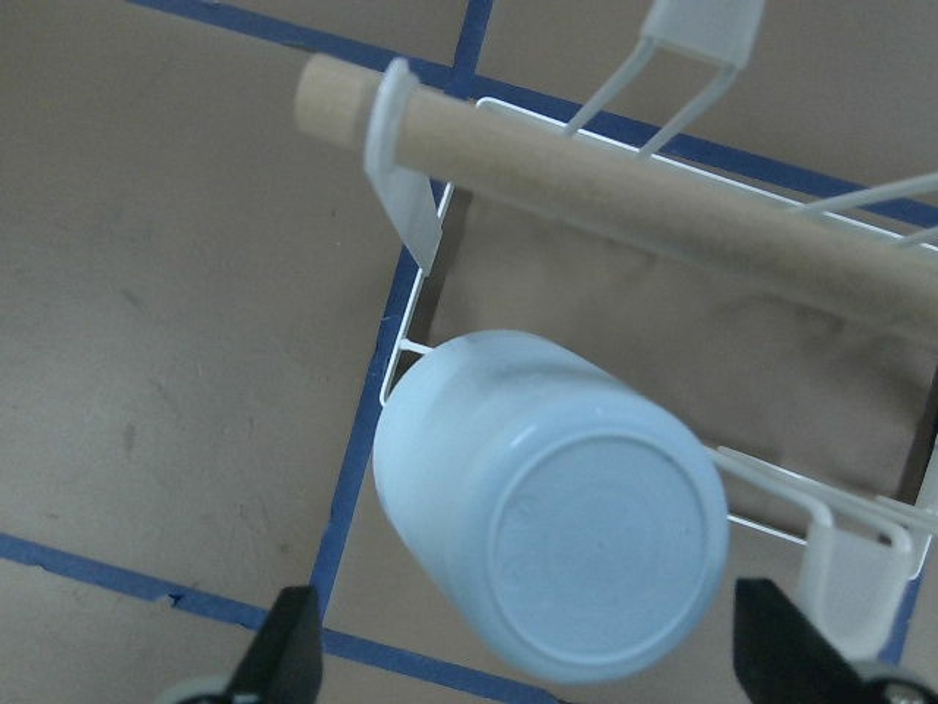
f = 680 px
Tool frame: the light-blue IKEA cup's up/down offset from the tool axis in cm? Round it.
3 up
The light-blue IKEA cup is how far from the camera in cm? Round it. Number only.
13
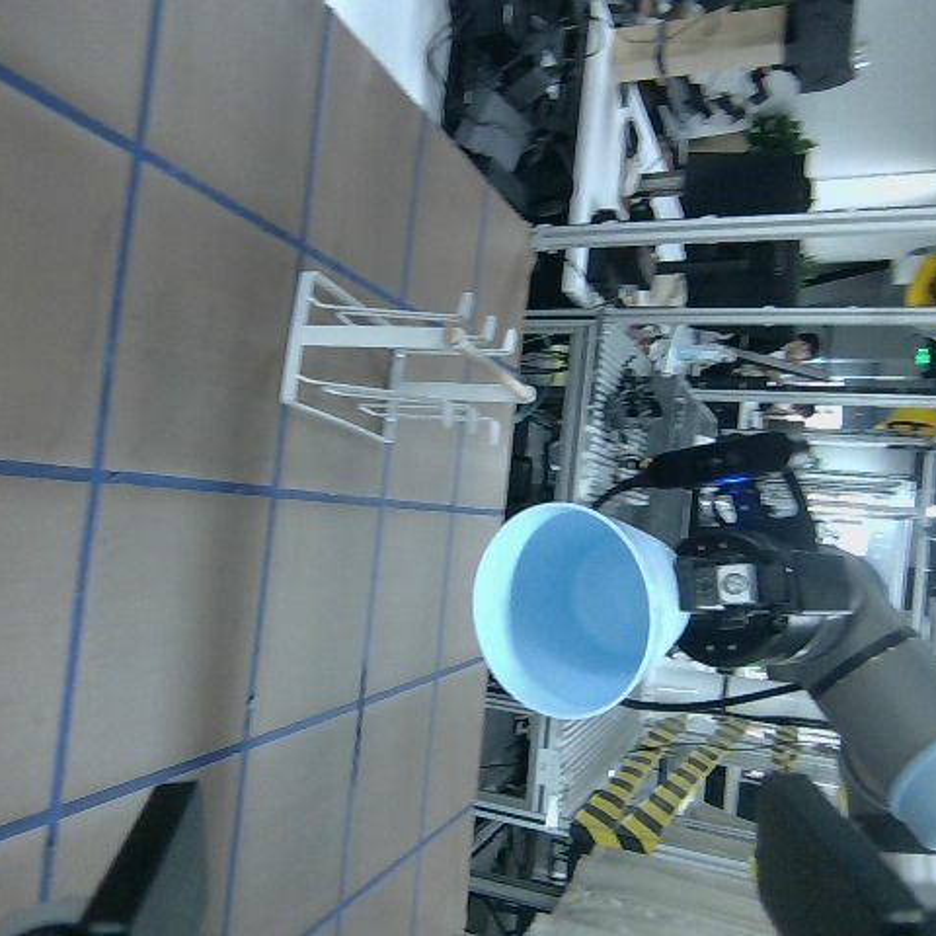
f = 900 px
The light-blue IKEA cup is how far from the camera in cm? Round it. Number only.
42
